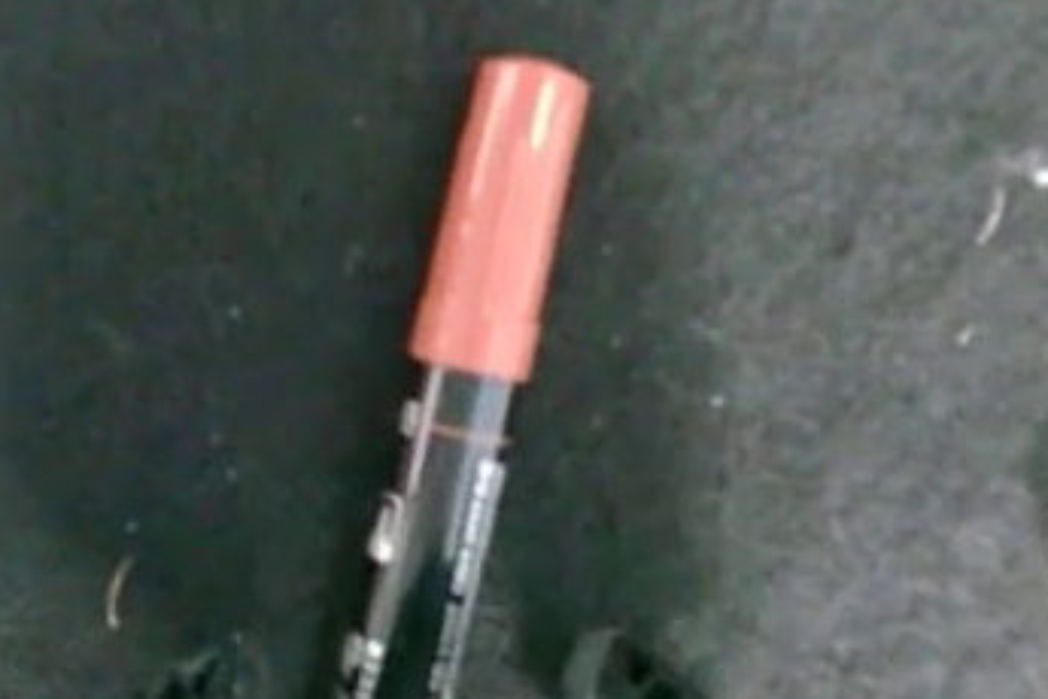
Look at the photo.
Prompt: Would you mind estimating how wide the brown cap at pixel (478, 314) is? Reply in plain English.
Response: The breadth of the brown cap at pixel (478, 314) is about 1.0 centimetres.

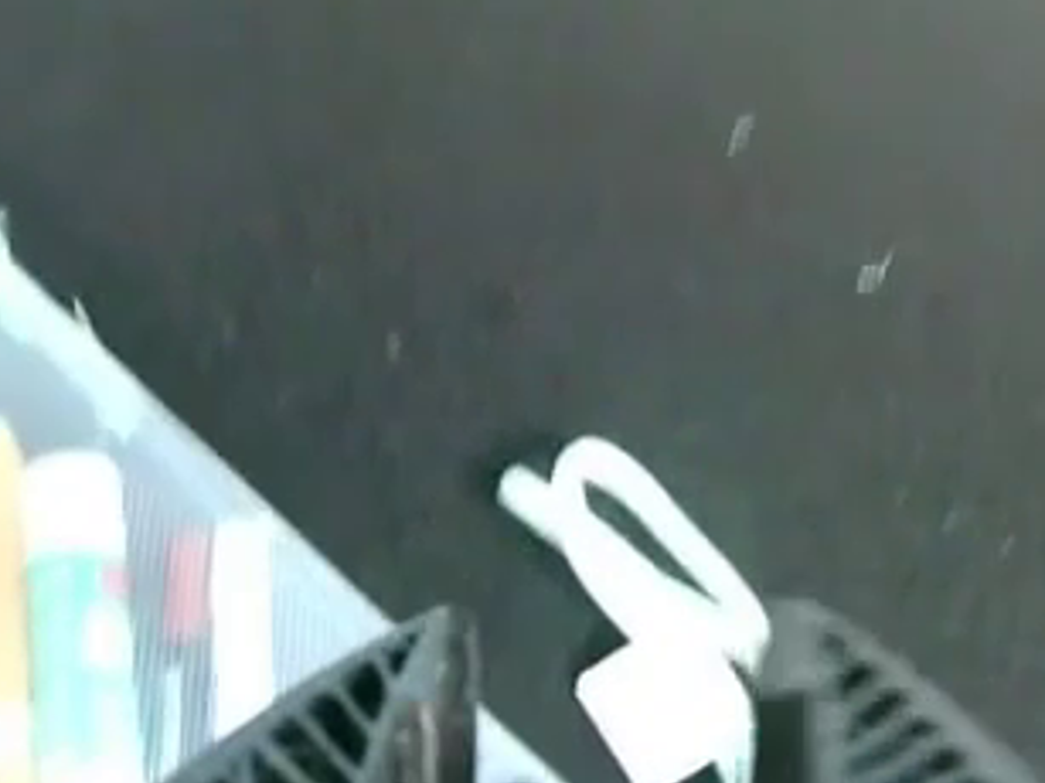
Prompt: Would you mind estimating how wide the small white label tag at pixel (662, 699) is? Reply in plain English.
Response: The breadth of the small white label tag at pixel (662, 699) is about 3.2 centimetres.

